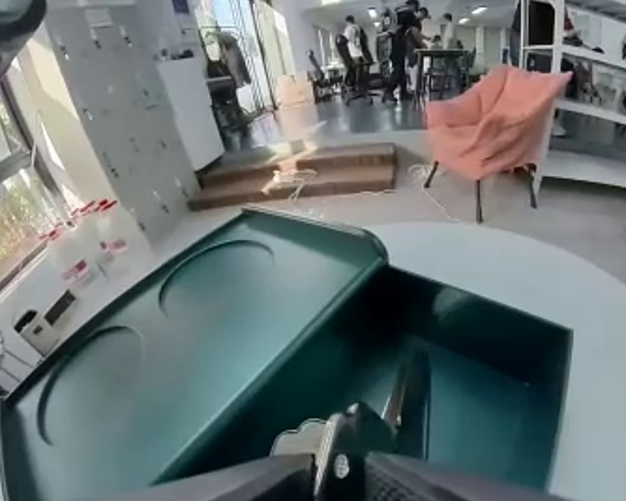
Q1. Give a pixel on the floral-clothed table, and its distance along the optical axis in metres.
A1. Not in frame.

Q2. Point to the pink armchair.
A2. (503, 115)

